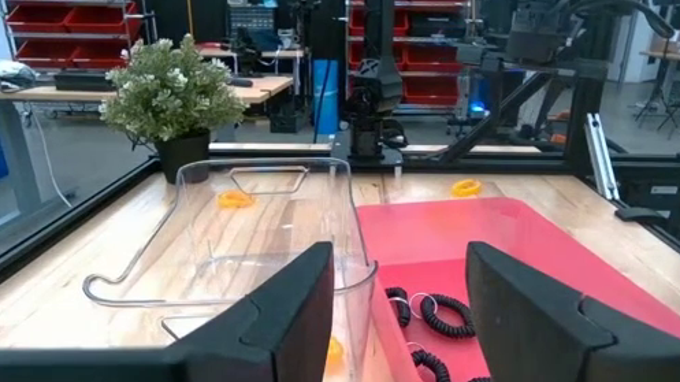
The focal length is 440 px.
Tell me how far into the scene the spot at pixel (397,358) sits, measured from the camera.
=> 29 cm
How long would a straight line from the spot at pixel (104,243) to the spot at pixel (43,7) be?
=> 406 cm
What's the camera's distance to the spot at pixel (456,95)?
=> 361 cm
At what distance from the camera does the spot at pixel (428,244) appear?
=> 47 cm
